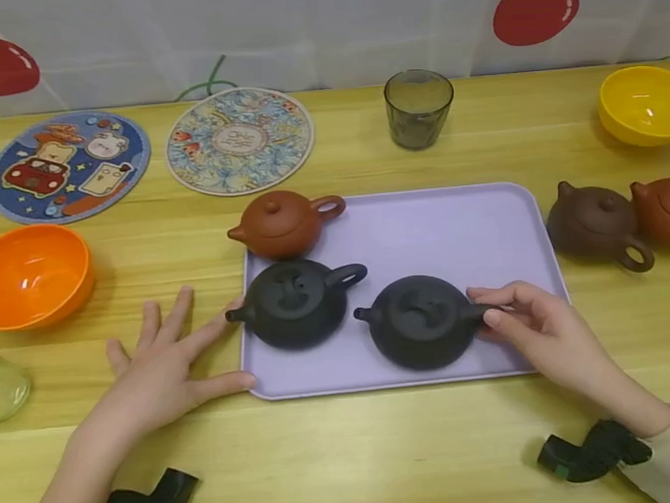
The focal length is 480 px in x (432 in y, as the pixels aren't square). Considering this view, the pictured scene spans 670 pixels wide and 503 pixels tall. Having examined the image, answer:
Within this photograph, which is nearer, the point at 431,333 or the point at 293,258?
the point at 431,333

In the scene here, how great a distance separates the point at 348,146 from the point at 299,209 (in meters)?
0.151

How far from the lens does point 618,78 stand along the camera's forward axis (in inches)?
18.78

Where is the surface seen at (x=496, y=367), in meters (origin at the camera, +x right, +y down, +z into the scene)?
(0.141, 0.112, 0.413)

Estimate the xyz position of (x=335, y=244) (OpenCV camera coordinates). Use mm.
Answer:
(1, -9, 496)

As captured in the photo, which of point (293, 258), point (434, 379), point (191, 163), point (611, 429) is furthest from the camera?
point (191, 163)

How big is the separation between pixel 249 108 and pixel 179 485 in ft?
1.469

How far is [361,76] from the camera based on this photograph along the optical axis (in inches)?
23.95

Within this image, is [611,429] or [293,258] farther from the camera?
[293,258]

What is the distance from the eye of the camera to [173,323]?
45.0 cm

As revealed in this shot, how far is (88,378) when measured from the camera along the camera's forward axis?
0.463 m

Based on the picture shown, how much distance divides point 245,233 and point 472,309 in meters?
0.221

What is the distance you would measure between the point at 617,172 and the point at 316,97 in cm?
37.3

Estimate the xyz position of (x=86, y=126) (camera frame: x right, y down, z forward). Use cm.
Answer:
(-30.5, -17.2, 61.0)

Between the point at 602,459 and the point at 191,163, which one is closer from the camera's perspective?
the point at 602,459

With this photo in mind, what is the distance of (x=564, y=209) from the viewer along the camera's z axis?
0.436 m

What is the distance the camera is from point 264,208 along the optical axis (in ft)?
1.465

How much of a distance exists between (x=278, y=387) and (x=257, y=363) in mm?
33

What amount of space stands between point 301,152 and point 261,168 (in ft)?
0.166

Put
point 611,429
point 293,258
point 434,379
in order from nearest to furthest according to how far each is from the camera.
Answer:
point 611,429
point 434,379
point 293,258

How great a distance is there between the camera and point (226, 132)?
1.915 ft

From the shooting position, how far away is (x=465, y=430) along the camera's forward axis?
0.397 metres

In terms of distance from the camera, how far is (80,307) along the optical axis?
0.484m
